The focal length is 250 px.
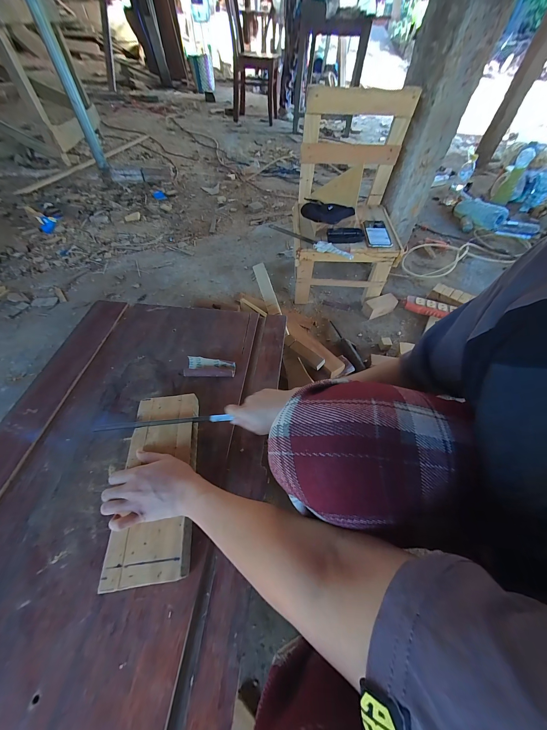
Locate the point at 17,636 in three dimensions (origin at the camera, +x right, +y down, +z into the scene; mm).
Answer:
(-327, 345, 320)

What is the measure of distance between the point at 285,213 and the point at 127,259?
2.837ft

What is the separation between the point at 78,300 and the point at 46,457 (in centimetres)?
76.2

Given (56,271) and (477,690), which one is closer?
(477,690)

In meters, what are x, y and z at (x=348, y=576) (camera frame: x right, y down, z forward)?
(0.046, 0.130, 0.155)

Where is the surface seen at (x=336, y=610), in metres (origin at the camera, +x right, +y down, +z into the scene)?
(0.036, 0.140, 0.143)

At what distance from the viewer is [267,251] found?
1.16 meters

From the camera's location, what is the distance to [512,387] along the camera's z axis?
213mm

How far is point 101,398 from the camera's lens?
51.9 centimetres

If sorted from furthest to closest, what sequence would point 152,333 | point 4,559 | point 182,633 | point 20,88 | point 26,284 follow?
point 20,88
point 26,284
point 152,333
point 4,559
point 182,633

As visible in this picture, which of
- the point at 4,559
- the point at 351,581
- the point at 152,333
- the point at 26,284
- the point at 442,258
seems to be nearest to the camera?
the point at 351,581

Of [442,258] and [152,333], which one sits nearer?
[152,333]

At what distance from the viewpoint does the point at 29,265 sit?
3.621ft

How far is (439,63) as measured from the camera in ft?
2.12

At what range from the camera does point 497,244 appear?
1.22 meters

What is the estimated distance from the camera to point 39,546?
0.37 m

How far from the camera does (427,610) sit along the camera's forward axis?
119mm

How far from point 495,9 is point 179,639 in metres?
1.39

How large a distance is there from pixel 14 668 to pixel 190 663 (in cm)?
21.1

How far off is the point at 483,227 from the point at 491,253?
23.0cm

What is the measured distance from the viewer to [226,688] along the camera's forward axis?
0.977ft

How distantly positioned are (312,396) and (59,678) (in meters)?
0.46
